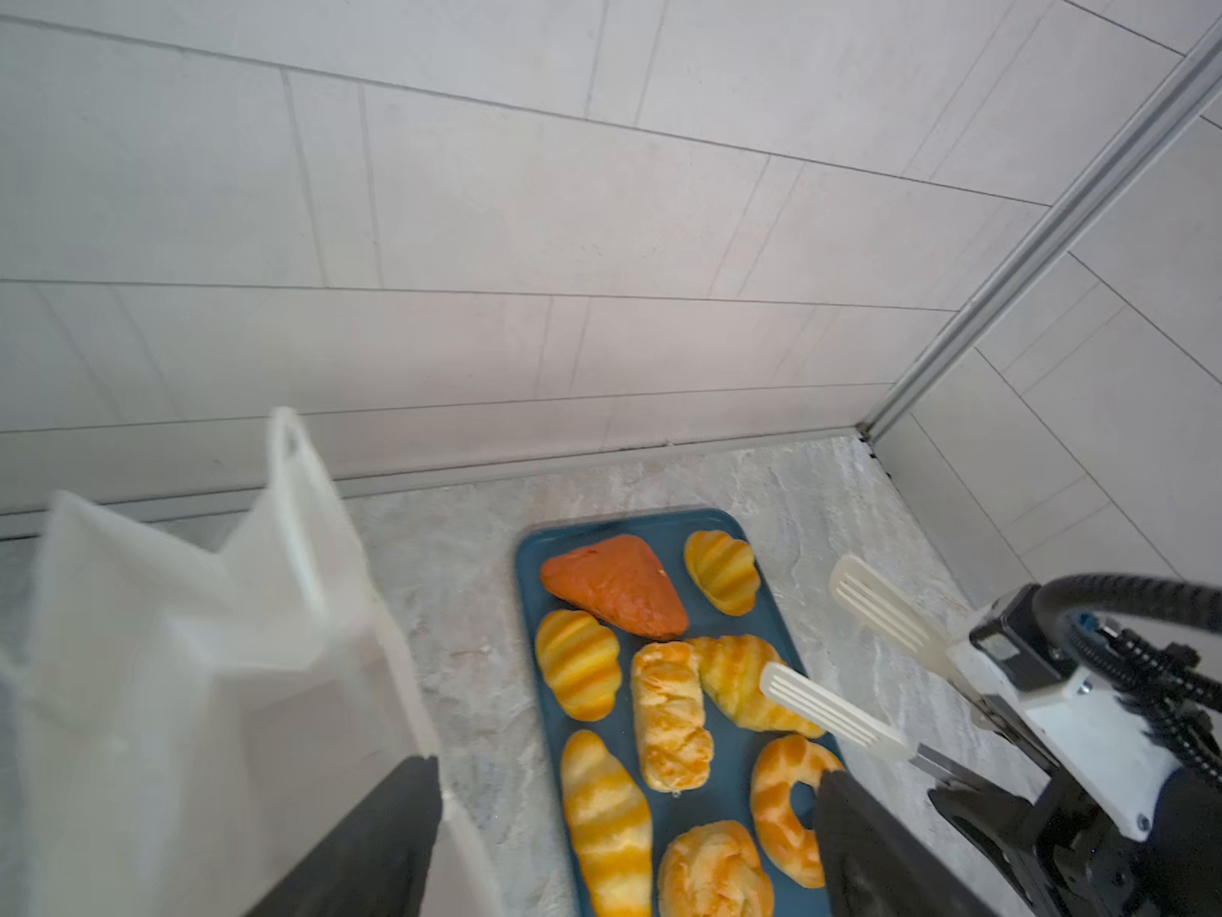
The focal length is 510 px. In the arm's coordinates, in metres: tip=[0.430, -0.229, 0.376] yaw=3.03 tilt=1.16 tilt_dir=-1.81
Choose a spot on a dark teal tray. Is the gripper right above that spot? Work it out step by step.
Dark teal tray: pixel (722, 800)
Where the gripper would land: (482, 895)
Gap right in the image: about 0.195 m
Gap up in the image: about 0.063 m
Image right, in the arm's axes = (cos(yaw), sin(yaw)) = (cos(3.03), sin(3.03)) = (-0.994, 0.111)
Image up, in the arm's axes = (-sin(yaw), cos(yaw)) = (-0.111, -0.994)
Move = gap right * image right + gap up * image up = 0.195 * (-0.994, 0.111) + 0.063 * (-0.111, -0.994) = (-0.201, -0.041) m
Target = tip + move = (0.430, -0.229) + (-0.201, -0.041) = (0.229, -0.270) m
Length of the move = sqrt((-0.201)^2 + (-0.041)^2) = 0.205 m
Lined up (within 0.02 m)? 0.205 >= 0.02, so no
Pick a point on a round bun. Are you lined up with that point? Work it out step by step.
Round bun: pixel (711, 876)
Where the gripper would land: (482, 895)
Gap right in the image: about 0.165 m
Gap up in the image: about 0.009 m
Image right, in the arm's axes = (cos(yaw), sin(yaw)) = (cos(3.03), sin(3.03)) = (-0.994, 0.111)
Image up, in the arm's axes = (-sin(yaw), cos(yaw)) = (-0.111, -0.994)
Move = gap right * image right + gap up * image up = 0.165 * (-0.994, 0.111) + 0.009 * (-0.111, -0.994) = (-0.165, 0.009) m
Target = tip + move = (0.430, -0.229) + (-0.165, 0.009) = (0.265, -0.220) m
Length of the move = sqrt((-0.165)^2 + 0.009^2) = 0.165 m
Lined up (within 0.02 m)? 0.165 >= 0.02, so no
